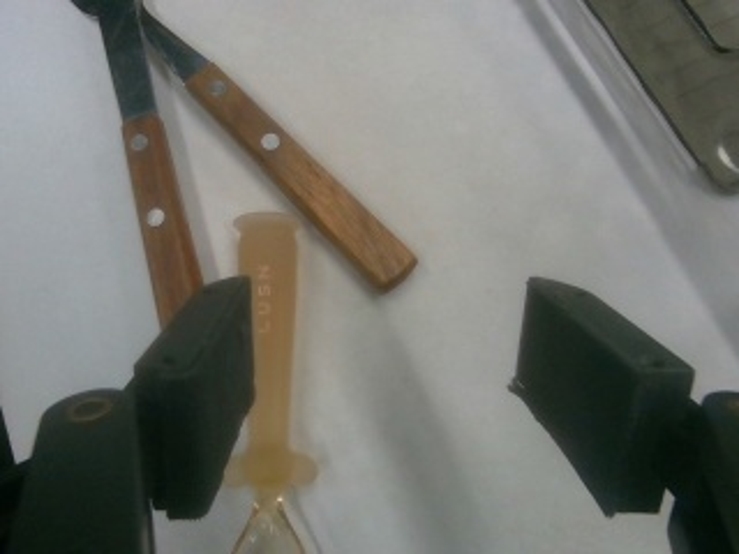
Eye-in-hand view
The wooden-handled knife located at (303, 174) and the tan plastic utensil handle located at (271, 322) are 5.0 centimetres apart.
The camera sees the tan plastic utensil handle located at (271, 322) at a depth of 14.3 centimetres.
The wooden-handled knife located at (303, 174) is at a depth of 16.0 centimetres.
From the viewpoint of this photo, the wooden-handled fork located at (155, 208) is 15.3 centimetres away.
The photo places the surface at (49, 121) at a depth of 17.0 centimetres.
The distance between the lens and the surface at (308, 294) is 16.1 centimetres.
